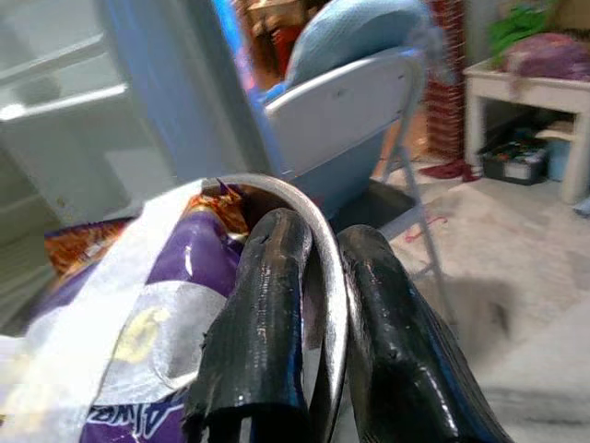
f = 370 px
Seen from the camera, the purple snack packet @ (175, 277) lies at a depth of 4.4 in.
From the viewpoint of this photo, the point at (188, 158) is 16.0 in away.
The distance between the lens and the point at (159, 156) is 15.4 in.
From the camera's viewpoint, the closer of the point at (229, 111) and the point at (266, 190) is the point at (266, 190).
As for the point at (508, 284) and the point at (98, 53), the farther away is the point at (508, 284).
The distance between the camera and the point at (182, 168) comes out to 16.0 in.
